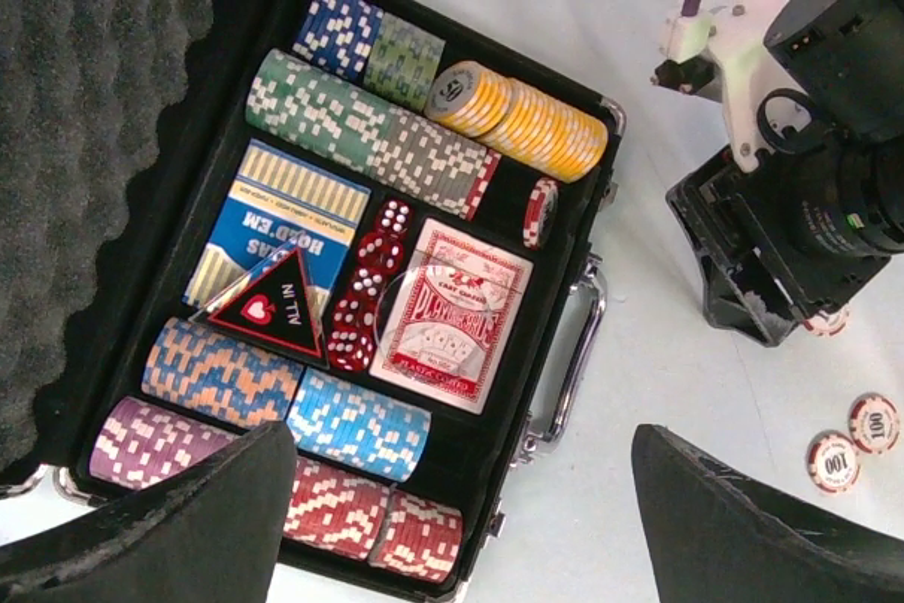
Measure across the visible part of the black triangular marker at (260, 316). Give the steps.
Physical size ≈ 4.4 cm
Opposite edges: (217, 326), (307, 306)
Apparent size = √((307 − 217)² + (326 − 306)²) = 92 px
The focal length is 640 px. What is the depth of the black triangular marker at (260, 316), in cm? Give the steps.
Distance = focal length × physical size ÷ apparent size = 640 × 4.4 ÷ 92 = 30.6 cm
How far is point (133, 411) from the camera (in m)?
0.296
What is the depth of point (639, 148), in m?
0.408
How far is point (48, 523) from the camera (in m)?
0.322
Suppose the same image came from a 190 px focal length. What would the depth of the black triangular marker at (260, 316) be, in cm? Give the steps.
Distance = focal length × physical size ÷ apparent size = 190 × 4.4 ÷ 92 = 9.1 cm
